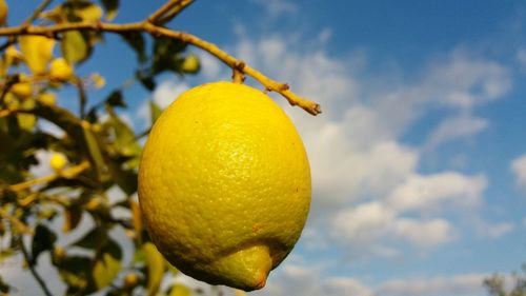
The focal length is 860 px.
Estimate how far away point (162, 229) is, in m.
0.429
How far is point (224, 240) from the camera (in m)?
0.422
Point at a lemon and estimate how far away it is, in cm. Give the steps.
Pixel: (225, 185)
Opposite edges: (217, 82), (234, 287)
Size in the image = √((234 - 217)² + (287 - 82)²) = 206 px
Real size ≈ 10.2 cm
Depth = focal length × real size / size in the image = 860 × 10.2 / 206 = 42.6 cm
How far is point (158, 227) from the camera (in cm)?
43.1
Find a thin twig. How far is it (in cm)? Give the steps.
Pixel: (51, 177)
Opposite edges: (7, 189), (88, 165)
Size in the image = √((88 - 7)² + (189 - 165)²) = 84 px
Real size ≈ 7.3 cm
Depth = focal length × real size / size in the image = 860 × 7.3 / 84 = 74.7 cm
